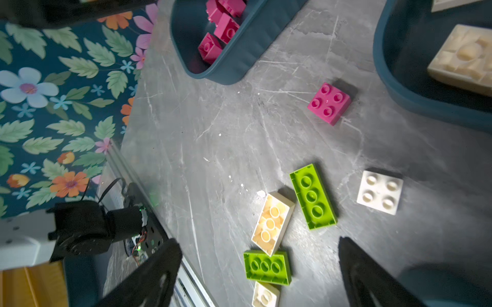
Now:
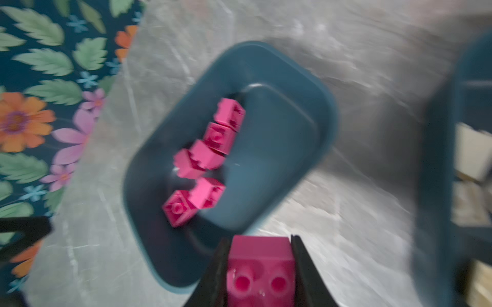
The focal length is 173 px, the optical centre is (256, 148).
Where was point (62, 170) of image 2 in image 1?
[142, 52]
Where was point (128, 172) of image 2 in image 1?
[173, 10]
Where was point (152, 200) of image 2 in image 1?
[190, 42]
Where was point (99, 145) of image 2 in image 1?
[161, 24]
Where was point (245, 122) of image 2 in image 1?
out of view
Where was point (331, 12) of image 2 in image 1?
out of view
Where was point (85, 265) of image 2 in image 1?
[156, 106]
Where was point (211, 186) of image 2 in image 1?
[230, 18]
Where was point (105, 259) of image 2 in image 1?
[166, 101]
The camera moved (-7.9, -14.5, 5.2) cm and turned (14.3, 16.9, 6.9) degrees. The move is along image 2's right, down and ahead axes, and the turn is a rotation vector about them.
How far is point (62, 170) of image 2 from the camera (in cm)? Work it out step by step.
In image 1: (142, 52)
Lens distortion: small, but non-square pixels can throw off triangulation
Estimated depth ≈ 39.7 cm
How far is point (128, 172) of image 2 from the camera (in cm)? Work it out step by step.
In image 1: (173, 10)
Lens distortion: small, but non-square pixels can throw off triangulation
Estimated depth ≈ 21.2 cm
